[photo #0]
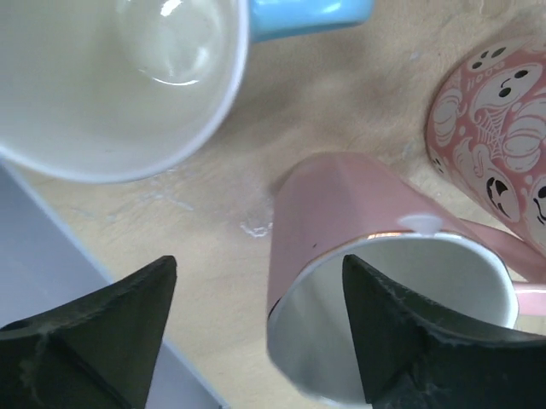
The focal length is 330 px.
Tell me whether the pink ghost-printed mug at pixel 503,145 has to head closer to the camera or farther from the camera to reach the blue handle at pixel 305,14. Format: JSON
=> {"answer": "closer"}
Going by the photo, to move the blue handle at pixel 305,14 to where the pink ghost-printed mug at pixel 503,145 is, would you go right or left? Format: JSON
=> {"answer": "right"}
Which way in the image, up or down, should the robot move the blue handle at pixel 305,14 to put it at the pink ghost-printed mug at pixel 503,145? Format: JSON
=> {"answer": "down"}
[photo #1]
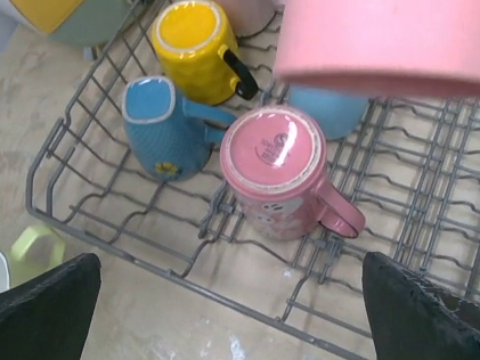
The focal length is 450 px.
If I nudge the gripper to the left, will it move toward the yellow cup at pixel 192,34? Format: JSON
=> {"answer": true}
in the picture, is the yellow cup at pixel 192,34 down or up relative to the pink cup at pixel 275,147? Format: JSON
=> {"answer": "up"}
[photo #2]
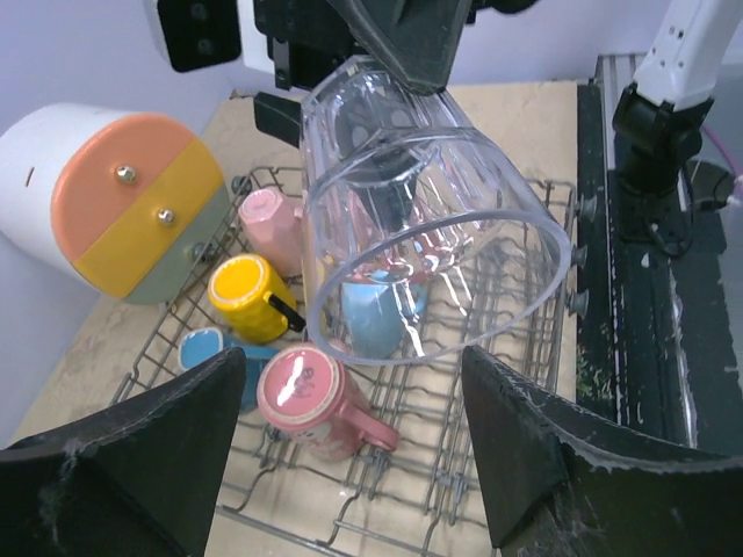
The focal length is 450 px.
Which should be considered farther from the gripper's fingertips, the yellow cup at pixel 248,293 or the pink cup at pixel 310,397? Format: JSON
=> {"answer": "yellow cup"}
